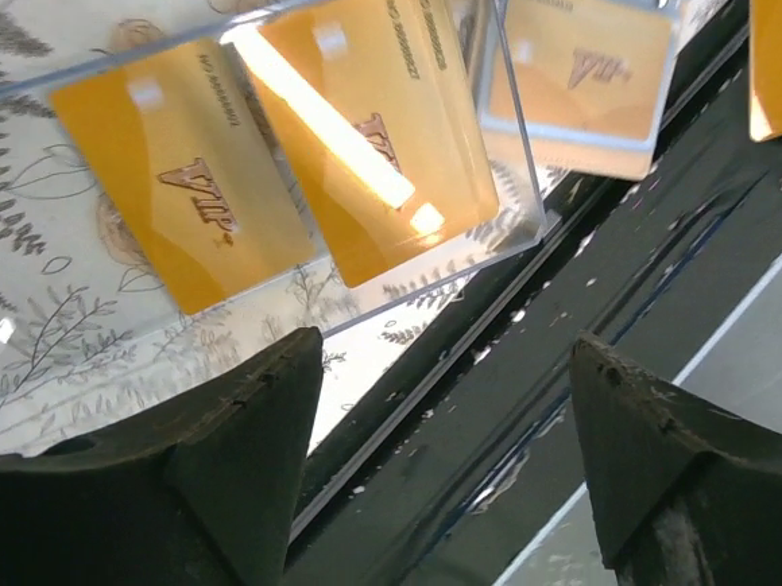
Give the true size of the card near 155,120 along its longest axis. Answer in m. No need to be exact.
about 0.09 m
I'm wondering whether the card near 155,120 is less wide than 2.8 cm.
no
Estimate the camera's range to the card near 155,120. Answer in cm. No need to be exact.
about 19 cm
